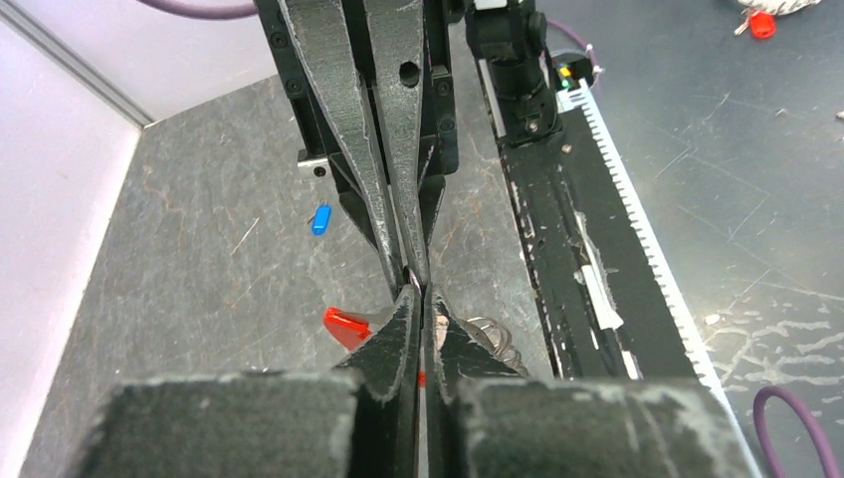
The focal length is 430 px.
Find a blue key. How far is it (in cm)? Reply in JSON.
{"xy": [323, 211], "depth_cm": 60.6}
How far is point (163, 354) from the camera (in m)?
0.580
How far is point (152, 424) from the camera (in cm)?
3.1
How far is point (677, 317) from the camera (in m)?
0.397
